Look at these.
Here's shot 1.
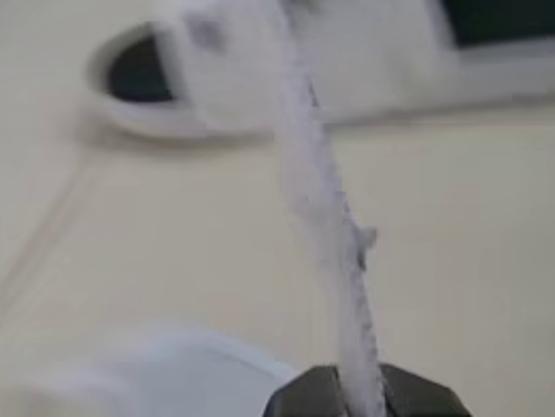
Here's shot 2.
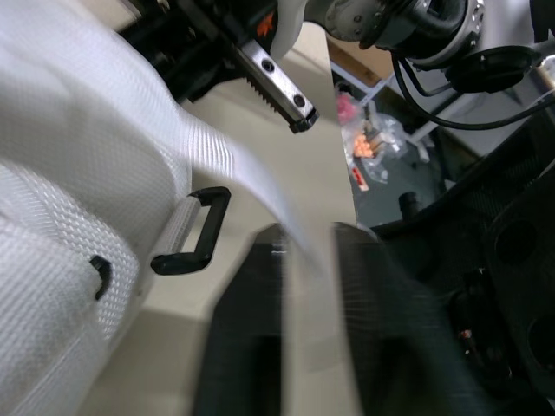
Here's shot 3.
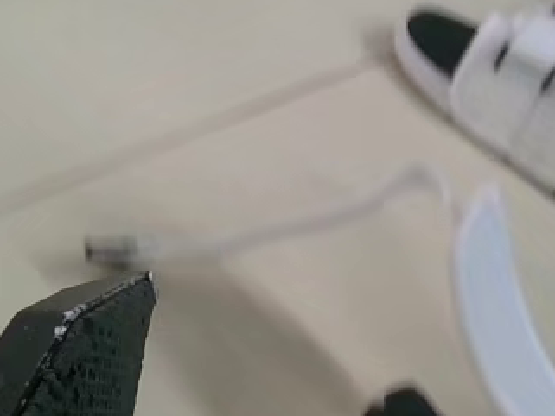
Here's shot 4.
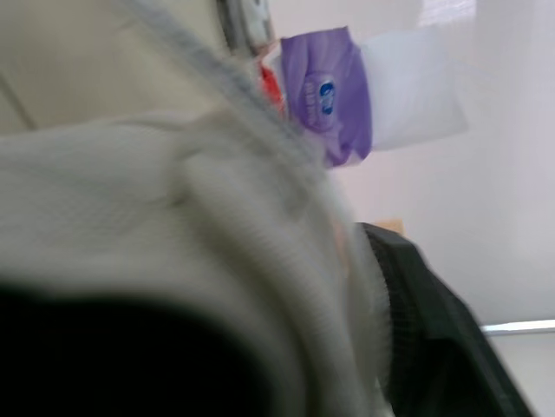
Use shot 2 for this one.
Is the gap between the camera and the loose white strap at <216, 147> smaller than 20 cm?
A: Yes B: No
A
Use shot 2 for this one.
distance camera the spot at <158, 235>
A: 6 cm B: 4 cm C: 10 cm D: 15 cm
C
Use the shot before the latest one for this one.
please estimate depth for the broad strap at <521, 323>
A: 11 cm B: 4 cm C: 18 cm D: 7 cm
C
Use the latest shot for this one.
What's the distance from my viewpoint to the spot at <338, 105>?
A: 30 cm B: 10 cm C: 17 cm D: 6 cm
A
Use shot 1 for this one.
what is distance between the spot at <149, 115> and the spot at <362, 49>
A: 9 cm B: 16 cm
A
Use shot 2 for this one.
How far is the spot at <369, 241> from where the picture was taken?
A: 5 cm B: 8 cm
B
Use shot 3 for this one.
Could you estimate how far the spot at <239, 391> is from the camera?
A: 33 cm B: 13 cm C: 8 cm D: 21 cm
D
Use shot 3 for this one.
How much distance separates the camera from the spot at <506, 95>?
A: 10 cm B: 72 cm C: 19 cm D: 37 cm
D
